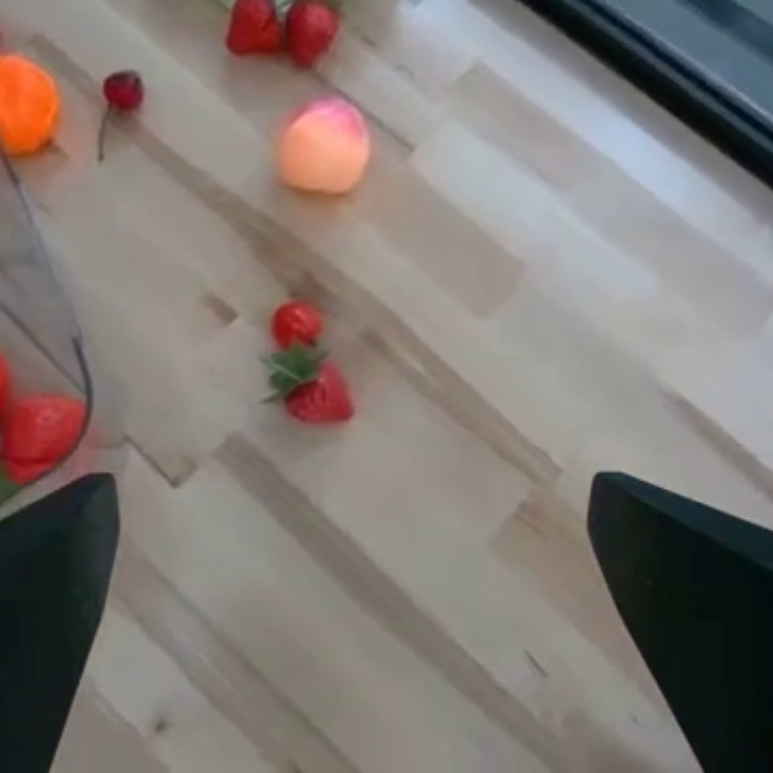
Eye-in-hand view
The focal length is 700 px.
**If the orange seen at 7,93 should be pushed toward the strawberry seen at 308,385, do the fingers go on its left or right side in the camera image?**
Left.

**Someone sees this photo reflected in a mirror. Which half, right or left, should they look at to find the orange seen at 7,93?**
Right.

